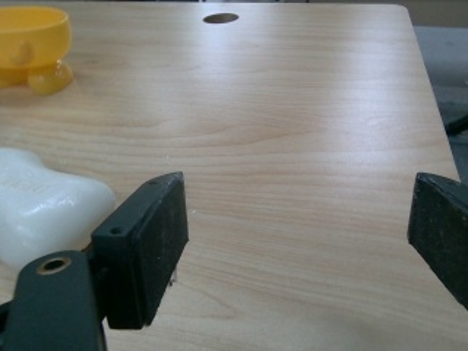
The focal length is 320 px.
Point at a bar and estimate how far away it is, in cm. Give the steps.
Position in the image: (25, 201)
Endpoints: (7, 263), (46, 166)
Size in the image = sqrt((46 - 7)**2 + (263 - 166)**2) = 105 px
Actual size ~ 5.0 cm
Depth = focal length * actual size / size in the image = 320 * 5.0 / 105 = 15.2 cm
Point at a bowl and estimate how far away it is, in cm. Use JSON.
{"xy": [16, 46], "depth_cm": 25.0}
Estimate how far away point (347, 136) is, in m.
0.21
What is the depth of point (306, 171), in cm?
18.8
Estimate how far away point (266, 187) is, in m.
0.18
